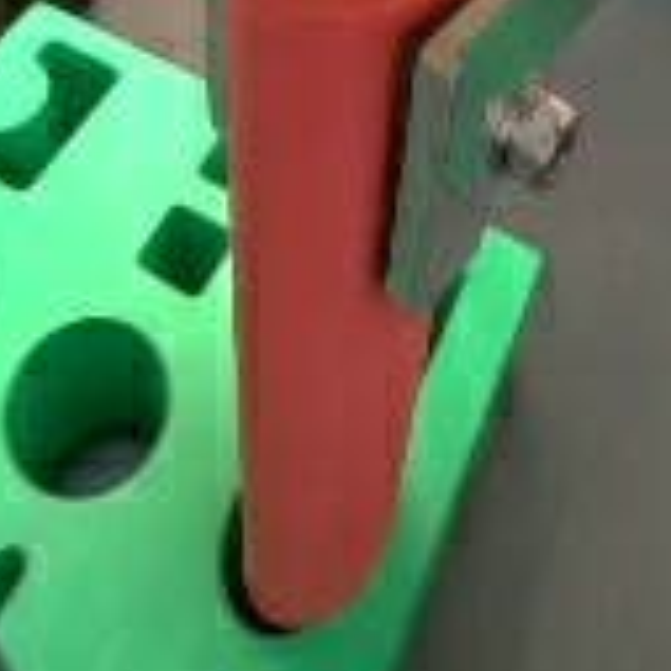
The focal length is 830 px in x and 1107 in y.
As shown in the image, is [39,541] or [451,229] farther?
[39,541]

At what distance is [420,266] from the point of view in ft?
0.436

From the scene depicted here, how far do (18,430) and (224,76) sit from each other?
6.50 inches

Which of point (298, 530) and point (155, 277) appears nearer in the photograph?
point (298, 530)

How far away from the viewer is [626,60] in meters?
0.433

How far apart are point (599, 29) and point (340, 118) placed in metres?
0.365

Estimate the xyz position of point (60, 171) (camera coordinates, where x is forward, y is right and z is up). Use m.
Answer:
(0.306, -0.104, 0.046)

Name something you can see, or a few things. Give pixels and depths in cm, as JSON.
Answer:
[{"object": "green block", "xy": [18, 504], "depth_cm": 24.1}, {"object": "tall red peg", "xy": [330, 187], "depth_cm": 12.8}]

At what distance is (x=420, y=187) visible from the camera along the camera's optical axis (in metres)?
0.123

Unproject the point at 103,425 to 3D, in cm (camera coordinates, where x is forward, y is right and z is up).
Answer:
(30.7, -8.8, -2.5)

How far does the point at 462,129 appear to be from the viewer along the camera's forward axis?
11.4cm

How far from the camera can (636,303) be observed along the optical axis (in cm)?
35.7

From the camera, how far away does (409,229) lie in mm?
130

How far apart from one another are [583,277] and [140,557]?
0.217 metres

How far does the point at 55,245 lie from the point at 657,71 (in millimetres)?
309

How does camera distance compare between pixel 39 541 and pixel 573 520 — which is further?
pixel 573 520

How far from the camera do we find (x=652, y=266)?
0.367 metres

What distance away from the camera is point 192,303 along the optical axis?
0.280 m
